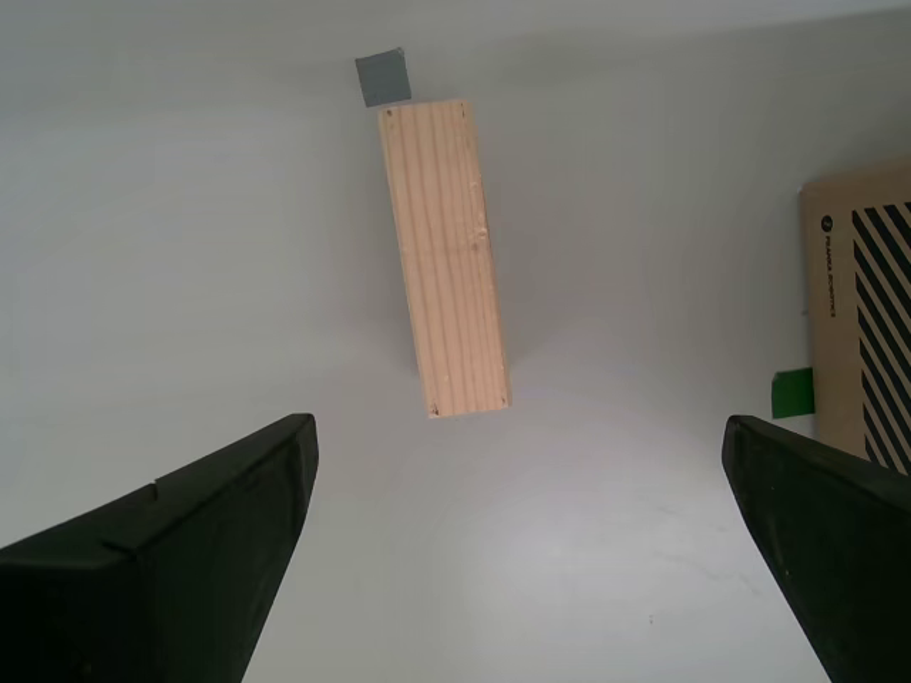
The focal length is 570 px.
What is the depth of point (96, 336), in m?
0.280
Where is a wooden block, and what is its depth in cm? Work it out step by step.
Pixel: (429, 138)
Opposite edges: (424, 104), (470, 412)
Size in pixels = sqrt((470 - 424)**2 + (412 - 104)**2) = 311 px
Real size ~ 12.0 cm
Distance from the camera = focal length * real size / size in pixels = 570 * 12.0 / 311 = 22.0 cm
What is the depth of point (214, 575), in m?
0.072
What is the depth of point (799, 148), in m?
0.273
